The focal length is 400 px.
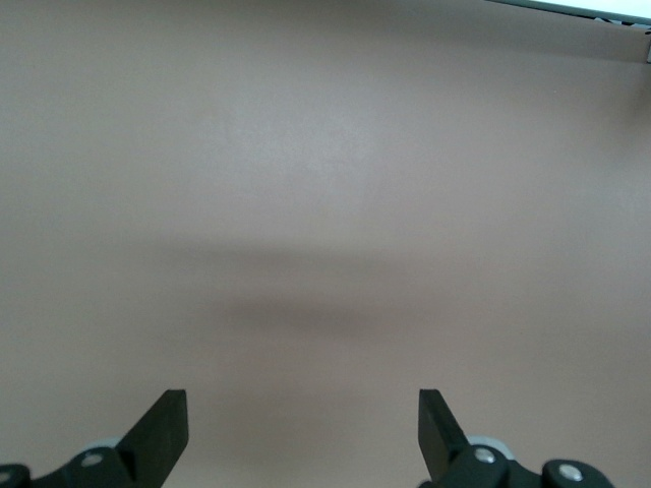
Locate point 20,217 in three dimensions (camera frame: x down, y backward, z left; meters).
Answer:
(-0.040, -0.497, 0.392)

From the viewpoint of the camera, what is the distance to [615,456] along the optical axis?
59.5 centimetres

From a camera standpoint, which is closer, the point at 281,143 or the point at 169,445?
the point at 169,445

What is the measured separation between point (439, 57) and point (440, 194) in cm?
17.1

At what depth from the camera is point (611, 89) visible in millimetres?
512

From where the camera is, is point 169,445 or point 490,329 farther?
point 490,329

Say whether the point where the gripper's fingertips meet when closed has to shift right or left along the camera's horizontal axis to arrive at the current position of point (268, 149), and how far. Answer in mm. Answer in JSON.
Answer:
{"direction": "left", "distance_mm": 67}

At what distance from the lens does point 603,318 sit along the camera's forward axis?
22.14 inches

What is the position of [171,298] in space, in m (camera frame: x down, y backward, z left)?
(0.067, -0.525, 0.210)

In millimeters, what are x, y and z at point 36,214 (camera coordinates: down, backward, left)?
(-45, -505, 379)

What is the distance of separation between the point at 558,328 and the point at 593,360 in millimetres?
77

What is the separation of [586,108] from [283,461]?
2.116 ft

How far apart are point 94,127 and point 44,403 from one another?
38.4 centimetres

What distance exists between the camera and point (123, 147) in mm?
490

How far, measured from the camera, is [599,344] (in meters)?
0.57

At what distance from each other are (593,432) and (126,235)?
28.57 inches

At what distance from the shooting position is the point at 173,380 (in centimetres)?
54.3

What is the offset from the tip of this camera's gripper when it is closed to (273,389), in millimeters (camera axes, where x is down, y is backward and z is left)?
(137, -390, 68)

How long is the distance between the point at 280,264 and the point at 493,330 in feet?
1.03

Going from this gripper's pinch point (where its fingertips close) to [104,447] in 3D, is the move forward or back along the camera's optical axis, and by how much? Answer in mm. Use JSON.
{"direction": "back", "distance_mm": 54}

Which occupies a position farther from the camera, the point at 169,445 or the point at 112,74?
the point at 112,74

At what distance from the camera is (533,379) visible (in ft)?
1.88

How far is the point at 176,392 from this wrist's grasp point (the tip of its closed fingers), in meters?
0.05

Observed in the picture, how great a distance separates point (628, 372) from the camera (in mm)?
580

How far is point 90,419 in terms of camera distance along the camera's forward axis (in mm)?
549
